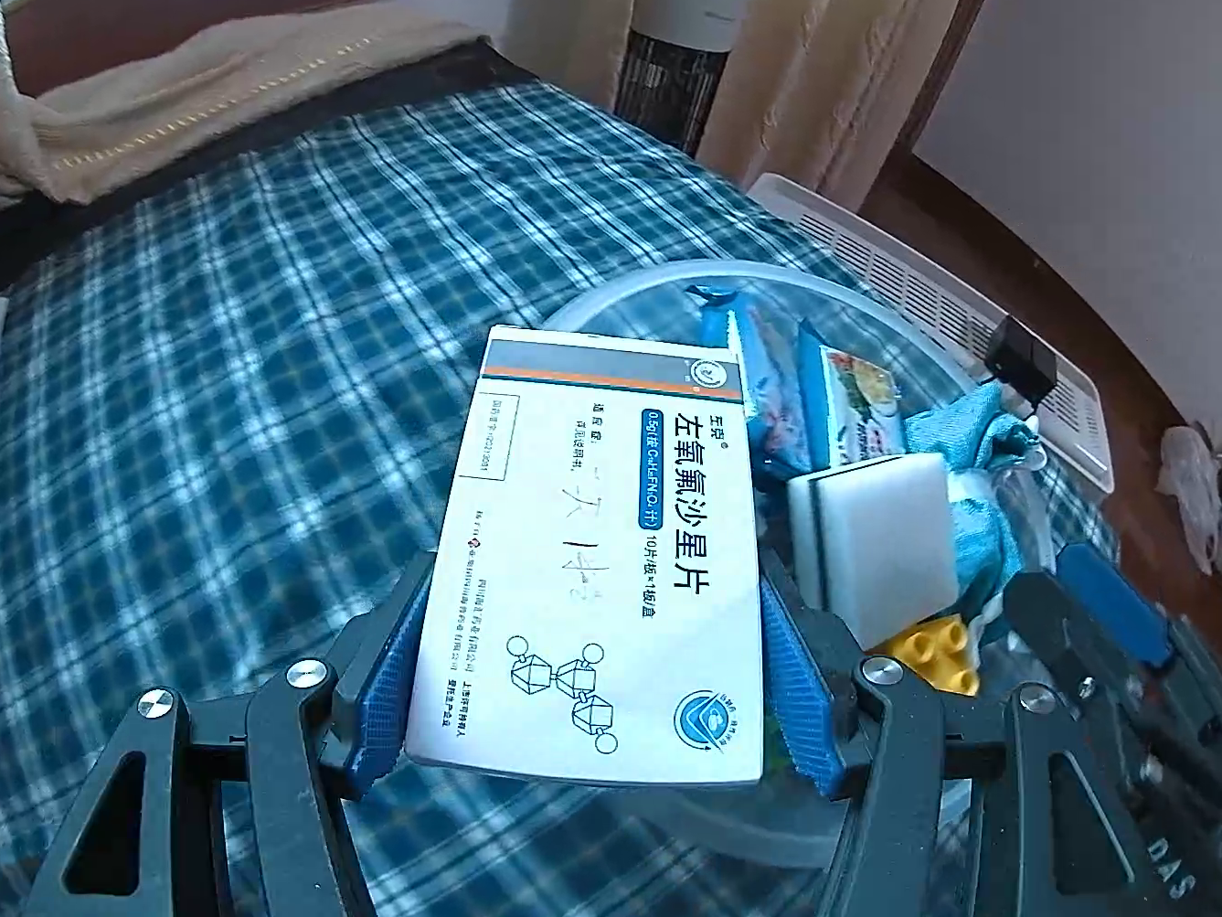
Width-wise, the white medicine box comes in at 62 mm.
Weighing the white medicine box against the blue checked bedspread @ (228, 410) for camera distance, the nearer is the white medicine box.
